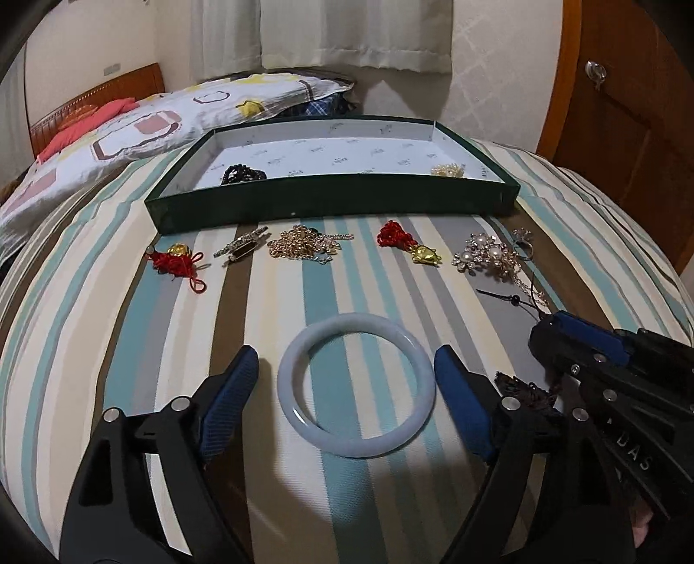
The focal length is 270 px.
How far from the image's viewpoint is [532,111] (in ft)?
1.820

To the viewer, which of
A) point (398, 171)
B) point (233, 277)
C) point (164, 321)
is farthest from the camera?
point (398, 171)

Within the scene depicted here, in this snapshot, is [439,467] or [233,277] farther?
[233,277]

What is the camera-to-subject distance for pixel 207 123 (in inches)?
21.25

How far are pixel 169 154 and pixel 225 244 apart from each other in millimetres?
318

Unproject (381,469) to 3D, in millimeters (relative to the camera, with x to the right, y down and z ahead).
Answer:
(13, 75, 86)

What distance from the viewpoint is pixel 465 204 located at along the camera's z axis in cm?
20.9

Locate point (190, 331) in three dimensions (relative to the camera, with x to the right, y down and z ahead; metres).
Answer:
(-0.086, 0.028, 0.126)

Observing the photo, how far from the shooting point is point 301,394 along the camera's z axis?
10.9cm

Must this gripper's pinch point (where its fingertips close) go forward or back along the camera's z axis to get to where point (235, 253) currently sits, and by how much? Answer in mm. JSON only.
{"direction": "forward", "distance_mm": 38}

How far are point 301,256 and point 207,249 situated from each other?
0.231 ft

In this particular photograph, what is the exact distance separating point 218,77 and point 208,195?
147.5cm

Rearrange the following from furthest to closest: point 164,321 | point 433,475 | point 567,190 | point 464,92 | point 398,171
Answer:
point 464,92
point 567,190
point 398,171
point 164,321
point 433,475

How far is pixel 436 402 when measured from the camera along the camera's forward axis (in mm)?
107

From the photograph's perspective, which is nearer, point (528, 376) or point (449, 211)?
point (528, 376)

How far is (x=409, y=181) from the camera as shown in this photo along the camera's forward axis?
0.186 m

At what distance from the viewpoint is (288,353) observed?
0.118 meters

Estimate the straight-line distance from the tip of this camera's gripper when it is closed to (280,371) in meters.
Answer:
0.035

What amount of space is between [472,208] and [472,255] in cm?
7.1

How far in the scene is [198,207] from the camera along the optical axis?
17.5 cm

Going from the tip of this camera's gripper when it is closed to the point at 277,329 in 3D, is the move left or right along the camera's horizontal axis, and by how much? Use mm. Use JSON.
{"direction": "left", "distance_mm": 35}

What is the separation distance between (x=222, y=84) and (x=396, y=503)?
47.34 inches

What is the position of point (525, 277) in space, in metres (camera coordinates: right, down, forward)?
(0.131, -0.002, 0.165)

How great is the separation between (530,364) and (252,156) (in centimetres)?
34.5

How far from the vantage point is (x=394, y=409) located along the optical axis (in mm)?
105

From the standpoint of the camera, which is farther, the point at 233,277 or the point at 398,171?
the point at 398,171

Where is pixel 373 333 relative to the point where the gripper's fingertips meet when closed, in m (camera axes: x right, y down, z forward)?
(0.013, -0.008, 0.002)
